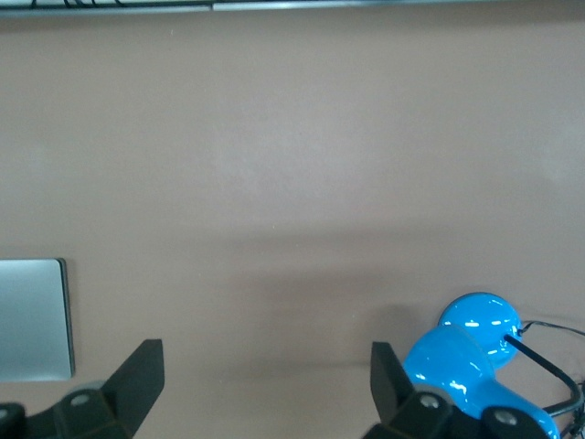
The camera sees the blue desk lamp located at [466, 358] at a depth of 37.5 cm.
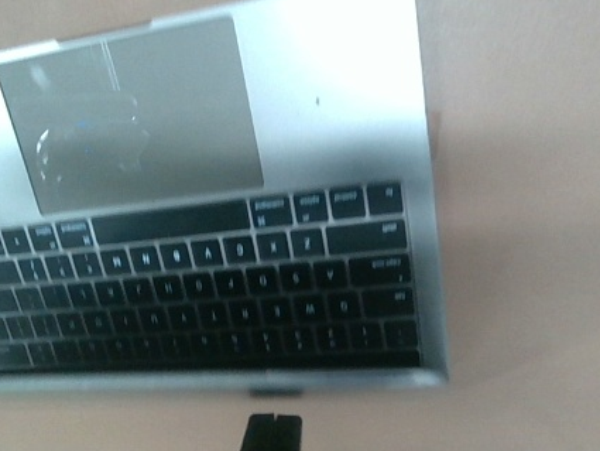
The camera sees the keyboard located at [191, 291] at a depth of 30.9 cm.
